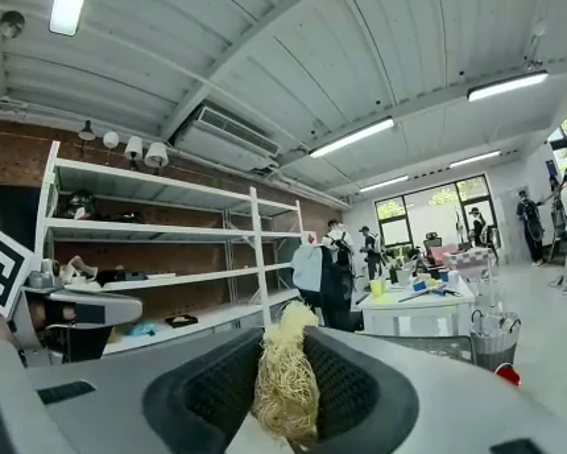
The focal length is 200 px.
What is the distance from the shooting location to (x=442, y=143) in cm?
320.1

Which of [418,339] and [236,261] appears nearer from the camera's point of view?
[418,339]

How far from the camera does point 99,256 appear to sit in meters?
1.507

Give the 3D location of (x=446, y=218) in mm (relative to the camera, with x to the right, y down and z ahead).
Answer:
(4127, -222, 4208)

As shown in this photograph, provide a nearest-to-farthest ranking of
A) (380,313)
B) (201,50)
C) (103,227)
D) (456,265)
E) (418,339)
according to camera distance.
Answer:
1. (418,339)
2. (380,313)
3. (103,227)
4. (201,50)
5. (456,265)

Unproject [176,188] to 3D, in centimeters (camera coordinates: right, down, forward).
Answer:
(-101.1, -36.7, 172.2)

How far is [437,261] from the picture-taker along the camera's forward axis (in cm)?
358.9

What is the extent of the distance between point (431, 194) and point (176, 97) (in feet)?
18.736

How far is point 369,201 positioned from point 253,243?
14.537 ft

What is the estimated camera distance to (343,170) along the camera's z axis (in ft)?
14.394

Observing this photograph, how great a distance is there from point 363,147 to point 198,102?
288.3 cm

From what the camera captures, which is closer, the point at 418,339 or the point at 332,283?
the point at 418,339

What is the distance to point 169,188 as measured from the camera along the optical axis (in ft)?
5.538

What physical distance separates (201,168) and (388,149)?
3.410 m

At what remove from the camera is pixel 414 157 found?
12.084ft

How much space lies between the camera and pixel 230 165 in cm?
288.8

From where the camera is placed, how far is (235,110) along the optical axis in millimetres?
2226

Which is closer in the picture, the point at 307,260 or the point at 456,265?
the point at 307,260

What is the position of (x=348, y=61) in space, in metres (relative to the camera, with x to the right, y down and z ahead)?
(0.670, -1.707, 1.645)

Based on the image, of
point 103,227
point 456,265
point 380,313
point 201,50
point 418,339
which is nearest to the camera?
point 418,339

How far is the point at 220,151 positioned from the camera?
2477mm

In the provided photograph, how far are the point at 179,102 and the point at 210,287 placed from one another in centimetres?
223.8

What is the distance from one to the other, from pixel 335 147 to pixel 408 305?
2.286 meters
